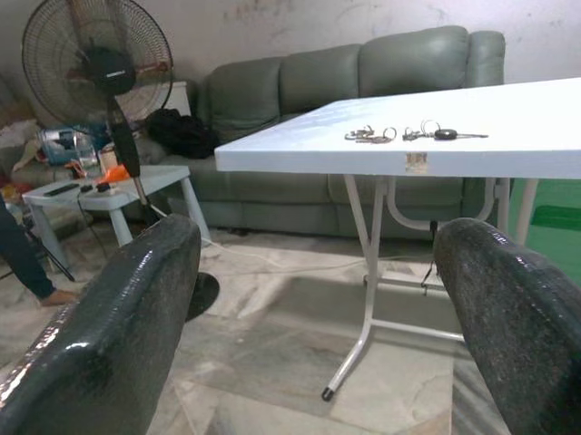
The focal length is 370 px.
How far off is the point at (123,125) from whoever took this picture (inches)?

48.2 in.

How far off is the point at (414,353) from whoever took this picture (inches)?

42.1 in.

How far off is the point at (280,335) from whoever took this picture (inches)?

48.1 in.

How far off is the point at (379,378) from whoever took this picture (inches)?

39.8 in.

